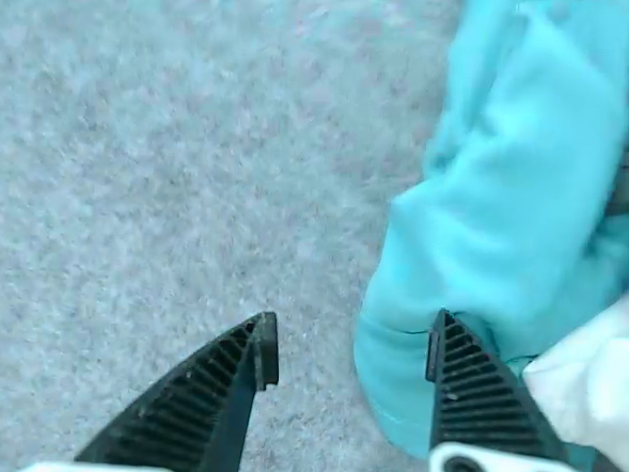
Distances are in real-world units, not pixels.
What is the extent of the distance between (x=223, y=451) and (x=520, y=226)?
118 millimetres

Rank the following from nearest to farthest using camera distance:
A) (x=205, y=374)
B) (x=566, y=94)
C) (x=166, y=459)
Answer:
(x=166, y=459) < (x=205, y=374) < (x=566, y=94)

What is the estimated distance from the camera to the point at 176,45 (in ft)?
0.71

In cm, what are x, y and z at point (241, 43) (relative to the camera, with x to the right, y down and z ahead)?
(-3.2, -8.5, 21.5)

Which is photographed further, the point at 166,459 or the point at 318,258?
the point at 318,258

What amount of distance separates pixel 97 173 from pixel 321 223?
0.10 meters

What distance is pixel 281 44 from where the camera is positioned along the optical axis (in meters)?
0.21

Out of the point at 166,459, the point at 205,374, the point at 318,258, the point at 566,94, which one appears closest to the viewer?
the point at 166,459

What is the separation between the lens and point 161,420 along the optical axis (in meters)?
0.09

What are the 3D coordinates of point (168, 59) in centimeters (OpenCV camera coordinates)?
(-6.5, -7.9, 21.6)

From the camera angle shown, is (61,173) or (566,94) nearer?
(566,94)

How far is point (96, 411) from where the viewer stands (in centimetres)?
21.5

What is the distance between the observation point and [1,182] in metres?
0.22

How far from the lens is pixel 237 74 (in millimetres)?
215

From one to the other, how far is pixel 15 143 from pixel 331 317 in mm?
164

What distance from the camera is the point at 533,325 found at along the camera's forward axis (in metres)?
0.17

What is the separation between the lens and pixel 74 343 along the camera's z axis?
0.710 feet

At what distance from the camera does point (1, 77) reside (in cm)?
22.0

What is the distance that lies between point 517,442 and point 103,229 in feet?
0.62

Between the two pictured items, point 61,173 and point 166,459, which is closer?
point 166,459

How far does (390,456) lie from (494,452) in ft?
0.46

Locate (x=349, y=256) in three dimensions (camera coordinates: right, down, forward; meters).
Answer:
(0.015, 0.009, 0.210)

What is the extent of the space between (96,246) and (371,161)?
12.8 centimetres
